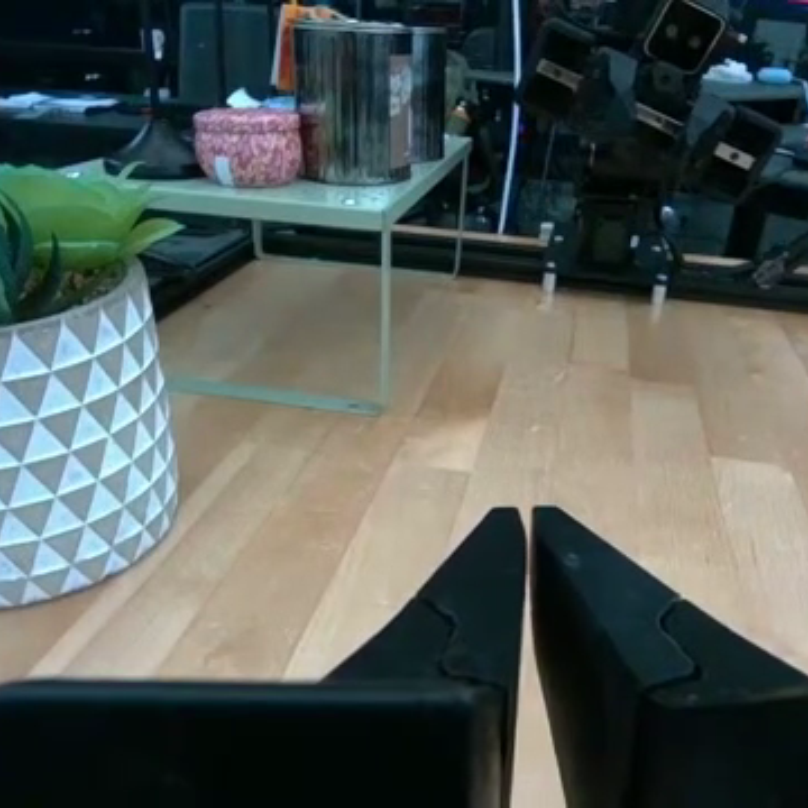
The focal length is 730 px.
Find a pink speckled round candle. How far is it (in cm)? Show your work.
Position in the image: (250, 138)
Edge pixels: (196, 147), (299, 147)
Span in pixels = 299 − 196 = 103 px
Real span ≈ 6.2 cm
Distance from the camera = focal length × real span ÷ span in pixels = 730 × 6.2 ÷ 103 = 43.9 cm
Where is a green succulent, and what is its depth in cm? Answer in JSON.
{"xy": [84, 209], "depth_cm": 27.4}
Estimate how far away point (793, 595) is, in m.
0.33
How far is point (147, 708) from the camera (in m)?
0.04
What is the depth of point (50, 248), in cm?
26.6
